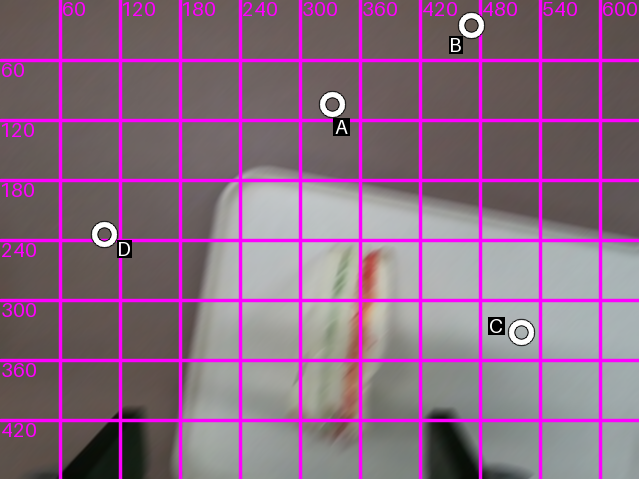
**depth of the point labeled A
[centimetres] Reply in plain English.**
The point labeled A appears at a camera distance of 38.1 centimeters.

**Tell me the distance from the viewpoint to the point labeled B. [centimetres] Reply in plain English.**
The z-distance from the camera to the point labeled B is 37.9 centimeters.

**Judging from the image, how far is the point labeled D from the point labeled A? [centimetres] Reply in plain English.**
The straight-line distance between the point labeled D and the point labeled A is 20.8 centimeters.

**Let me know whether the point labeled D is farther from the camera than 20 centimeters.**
yes

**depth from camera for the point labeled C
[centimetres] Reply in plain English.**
The depth of the point labeled C is 37.7 centimeters.

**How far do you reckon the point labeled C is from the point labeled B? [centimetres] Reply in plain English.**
The actual distance between the point labeled C and the point labeled B is close to 24.4 centimeters.

